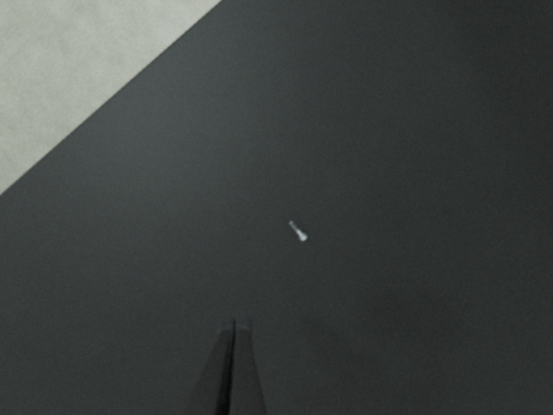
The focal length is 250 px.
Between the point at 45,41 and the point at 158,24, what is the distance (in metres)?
0.353

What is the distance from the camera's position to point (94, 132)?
0.166 metres

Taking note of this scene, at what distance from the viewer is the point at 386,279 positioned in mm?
213

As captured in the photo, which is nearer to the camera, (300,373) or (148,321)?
(148,321)

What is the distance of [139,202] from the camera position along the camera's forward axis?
0.599 ft

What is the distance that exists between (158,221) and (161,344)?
0.116 metres

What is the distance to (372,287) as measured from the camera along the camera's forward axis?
0.704ft

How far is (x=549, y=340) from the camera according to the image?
24.0 centimetres

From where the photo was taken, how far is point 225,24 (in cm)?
15.3

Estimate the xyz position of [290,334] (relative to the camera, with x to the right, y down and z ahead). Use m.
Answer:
(0.012, 0.112, 0.224)

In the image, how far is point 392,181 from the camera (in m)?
0.188

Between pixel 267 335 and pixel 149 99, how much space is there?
0.687 feet

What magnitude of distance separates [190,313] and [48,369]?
14.6 cm

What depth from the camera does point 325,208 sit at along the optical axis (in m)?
0.192

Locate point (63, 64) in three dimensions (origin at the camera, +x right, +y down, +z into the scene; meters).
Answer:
(-0.665, -0.447, 0.739)

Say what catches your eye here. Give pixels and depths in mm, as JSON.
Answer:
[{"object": "bolt", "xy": [298, 231], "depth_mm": 192}]
